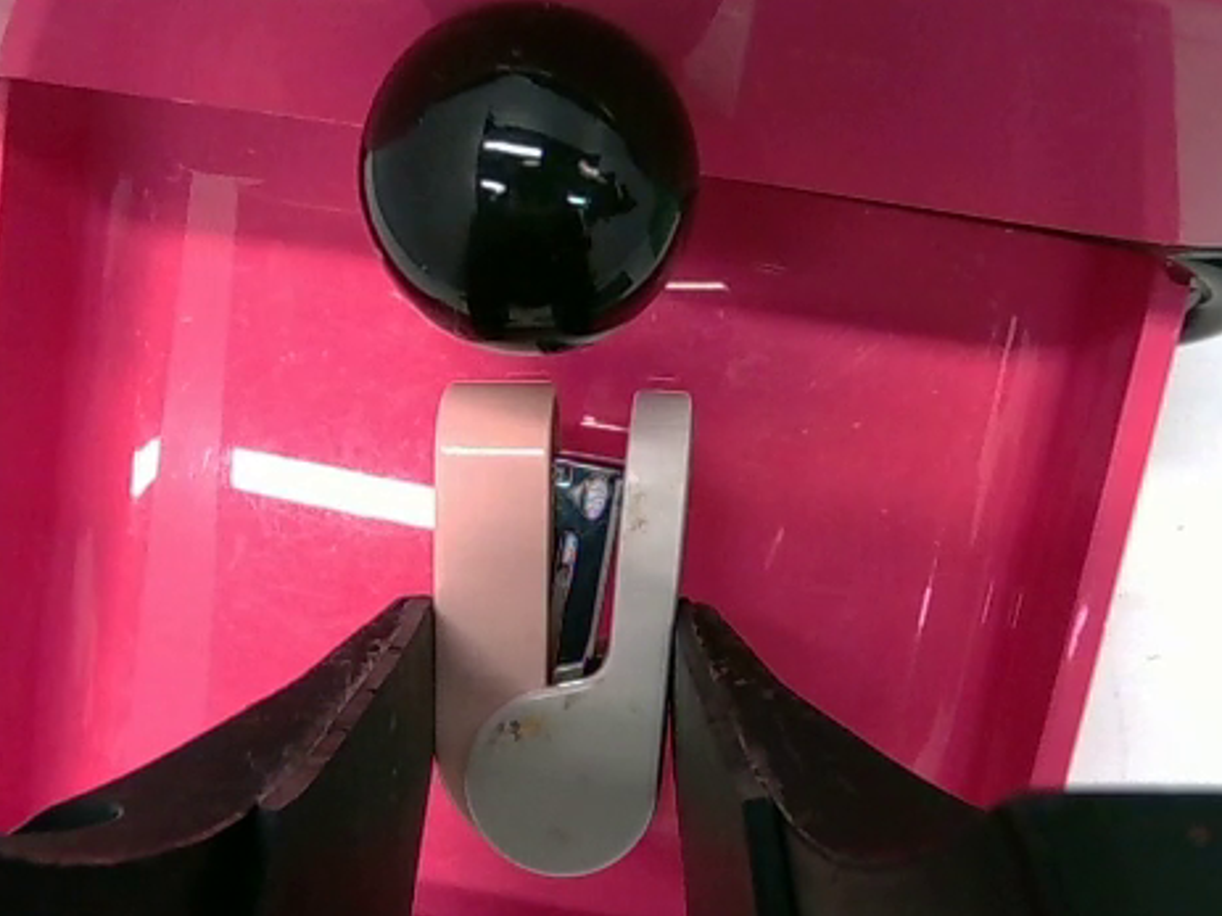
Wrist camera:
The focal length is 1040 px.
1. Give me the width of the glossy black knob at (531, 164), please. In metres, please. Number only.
0.029
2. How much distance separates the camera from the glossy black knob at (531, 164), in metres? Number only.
0.084
